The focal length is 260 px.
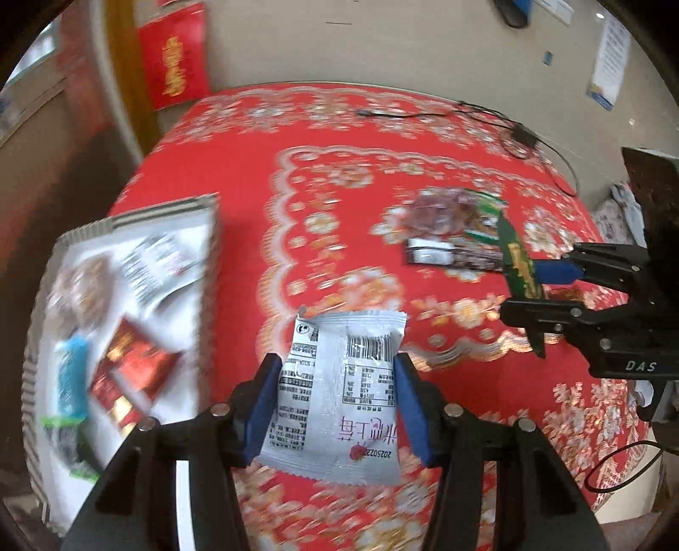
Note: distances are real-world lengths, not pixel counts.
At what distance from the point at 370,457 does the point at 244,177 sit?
0.285m

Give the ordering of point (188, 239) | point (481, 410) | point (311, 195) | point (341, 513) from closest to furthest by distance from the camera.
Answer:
1. point (341, 513)
2. point (481, 410)
3. point (188, 239)
4. point (311, 195)

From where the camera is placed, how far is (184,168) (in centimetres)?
26.8

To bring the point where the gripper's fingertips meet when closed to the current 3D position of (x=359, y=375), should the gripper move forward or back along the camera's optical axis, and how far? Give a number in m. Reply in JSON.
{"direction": "back", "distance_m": 0.026}

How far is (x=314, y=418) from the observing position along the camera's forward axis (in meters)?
0.095

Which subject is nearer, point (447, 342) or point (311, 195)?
point (447, 342)

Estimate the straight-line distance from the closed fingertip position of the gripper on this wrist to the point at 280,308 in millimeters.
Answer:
77

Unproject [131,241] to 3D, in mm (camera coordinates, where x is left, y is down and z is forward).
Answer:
(208, -51, 202)

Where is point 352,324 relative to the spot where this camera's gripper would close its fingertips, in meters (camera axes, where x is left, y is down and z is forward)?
(-0.008, -0.020, -0.014)

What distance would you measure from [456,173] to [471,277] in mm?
172

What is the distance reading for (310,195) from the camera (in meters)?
0.250

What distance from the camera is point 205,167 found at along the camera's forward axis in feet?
0.880

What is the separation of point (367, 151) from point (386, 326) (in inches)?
10.55

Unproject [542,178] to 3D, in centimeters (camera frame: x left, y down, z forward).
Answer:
(-39.9, -21.9, 34.8)

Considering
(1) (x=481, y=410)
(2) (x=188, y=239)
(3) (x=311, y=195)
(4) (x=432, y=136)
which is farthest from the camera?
(4) (x=432, y=136)

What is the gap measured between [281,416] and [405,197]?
247mm

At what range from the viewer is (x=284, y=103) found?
36.8 cm

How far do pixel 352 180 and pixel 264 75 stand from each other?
1.439ft

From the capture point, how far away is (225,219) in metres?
0.229

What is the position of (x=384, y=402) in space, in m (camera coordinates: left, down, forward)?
(-0.020, 0.046, 0.100)

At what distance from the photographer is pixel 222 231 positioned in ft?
0.707

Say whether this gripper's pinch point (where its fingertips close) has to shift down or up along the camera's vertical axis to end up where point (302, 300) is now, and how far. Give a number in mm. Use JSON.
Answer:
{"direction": "up", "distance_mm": 28}

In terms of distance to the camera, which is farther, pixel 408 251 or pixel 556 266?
pixel 408 251

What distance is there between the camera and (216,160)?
276 millimetres

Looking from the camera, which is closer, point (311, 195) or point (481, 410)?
point (481, 410)

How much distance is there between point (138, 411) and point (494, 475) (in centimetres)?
27.6

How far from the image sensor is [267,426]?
8.5cm
